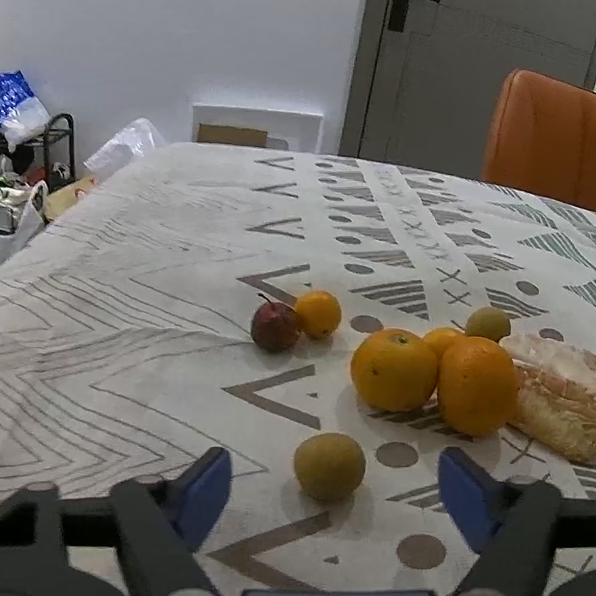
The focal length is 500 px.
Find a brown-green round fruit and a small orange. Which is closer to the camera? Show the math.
Brown-green round fruit: pixel (329, 460), depth ≈ 17.2 cm
Small orange: pixel (392, 367), depth ≈ 21.0 cm
Comparison: 17.2 < 21.0
Closer: brown-green round fruit
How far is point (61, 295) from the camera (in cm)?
24.8
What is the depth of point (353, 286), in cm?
29.4
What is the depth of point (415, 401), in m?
0.213
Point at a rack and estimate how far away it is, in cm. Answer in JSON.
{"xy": [54, 135], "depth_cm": 144.9}
